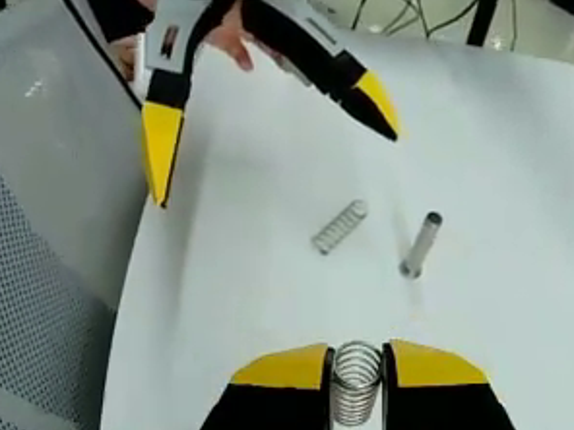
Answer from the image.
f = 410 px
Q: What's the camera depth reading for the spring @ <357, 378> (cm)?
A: Approximately 11.6 centimeters
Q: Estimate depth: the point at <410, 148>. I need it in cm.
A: Approximately 38.4 centimeters
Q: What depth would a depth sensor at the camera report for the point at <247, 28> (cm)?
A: Approximately 26.8 centimeters
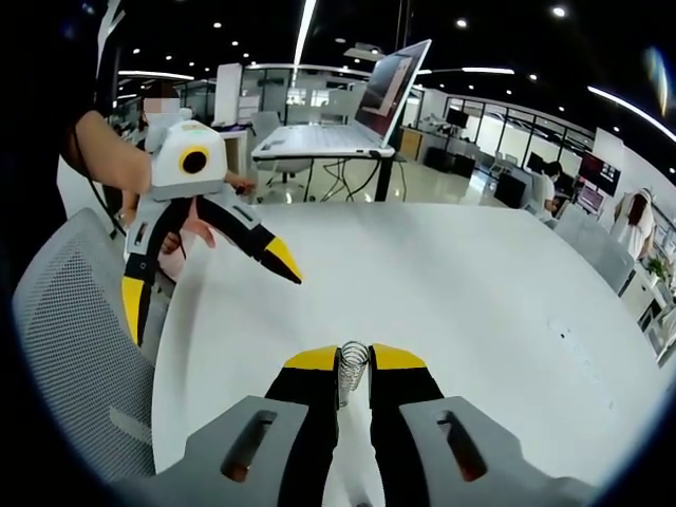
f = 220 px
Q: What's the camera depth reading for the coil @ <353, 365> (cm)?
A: Approximately 11.6 centimeters
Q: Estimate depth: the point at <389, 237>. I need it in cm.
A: Approximately 42.6 centimeters
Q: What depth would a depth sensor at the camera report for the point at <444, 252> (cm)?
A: Approximately 40.4 centimeters
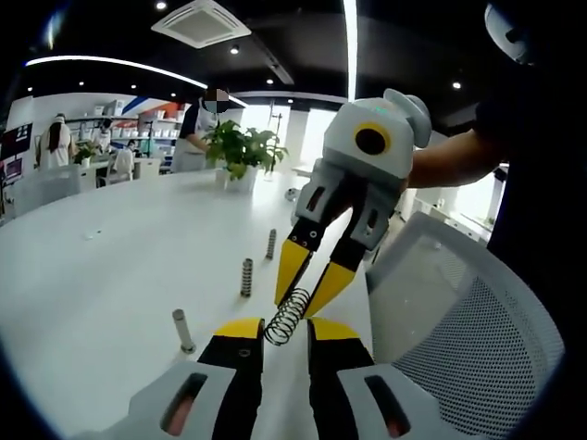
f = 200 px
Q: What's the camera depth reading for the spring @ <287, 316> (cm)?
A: Approximately 12.4 centimeters
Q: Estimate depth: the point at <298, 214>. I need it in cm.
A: Approximately 15.7 centimeters
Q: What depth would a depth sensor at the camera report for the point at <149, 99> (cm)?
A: Approximately 336.5 centimeters
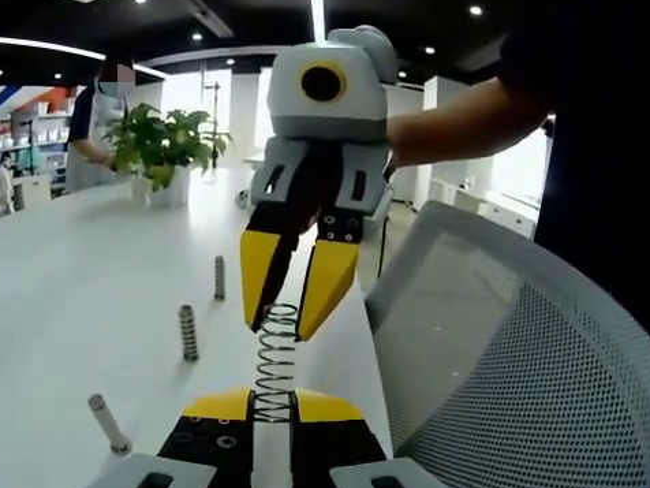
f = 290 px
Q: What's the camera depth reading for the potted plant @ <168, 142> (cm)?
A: Approximately 71.1 centimeters
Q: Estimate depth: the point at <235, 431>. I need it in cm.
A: Approximately 7.0 centimeters
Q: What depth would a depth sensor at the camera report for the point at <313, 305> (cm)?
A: Approximately 12.4 centimeters
